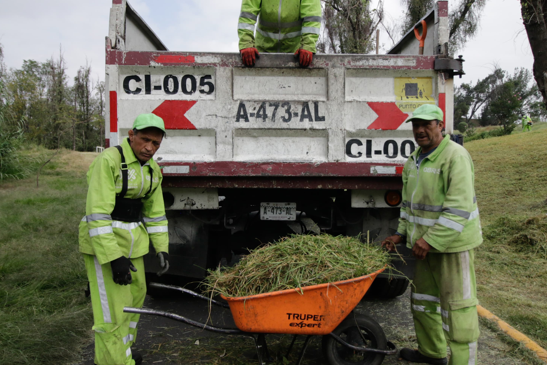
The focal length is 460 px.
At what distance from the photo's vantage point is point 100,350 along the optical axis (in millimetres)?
2967

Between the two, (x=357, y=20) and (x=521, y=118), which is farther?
(x=521, y=118)

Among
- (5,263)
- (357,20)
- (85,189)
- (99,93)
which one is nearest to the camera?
(5,263)

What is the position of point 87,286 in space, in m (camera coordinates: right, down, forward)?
(-1.89, 1.06, 4.71)

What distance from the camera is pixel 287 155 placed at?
3.72 m

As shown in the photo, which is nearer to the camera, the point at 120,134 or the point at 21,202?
the point at 120,134

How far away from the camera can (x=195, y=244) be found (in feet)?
13.2

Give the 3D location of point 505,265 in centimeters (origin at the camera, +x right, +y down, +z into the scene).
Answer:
(295, 105, 579)

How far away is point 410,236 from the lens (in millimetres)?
3171

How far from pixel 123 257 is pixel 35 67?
110 ft

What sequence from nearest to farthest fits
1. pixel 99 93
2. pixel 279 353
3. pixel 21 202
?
1. pixel 279 353
2. pixel 21 202
3. pixel 99 93

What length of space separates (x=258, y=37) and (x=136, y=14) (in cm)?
119

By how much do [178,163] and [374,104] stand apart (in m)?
1.65

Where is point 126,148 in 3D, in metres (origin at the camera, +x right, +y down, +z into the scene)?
(-0.98, -0.22, 3.05)

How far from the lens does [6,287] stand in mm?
4661

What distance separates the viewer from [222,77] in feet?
12.0

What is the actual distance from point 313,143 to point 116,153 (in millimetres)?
1541

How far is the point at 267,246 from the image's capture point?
3.14 metres

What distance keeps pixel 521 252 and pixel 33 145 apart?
64.3 feet

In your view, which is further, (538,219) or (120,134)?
(538,219)

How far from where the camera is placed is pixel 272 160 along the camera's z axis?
3.71m

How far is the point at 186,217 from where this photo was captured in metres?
4.01

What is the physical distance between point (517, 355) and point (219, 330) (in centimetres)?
220
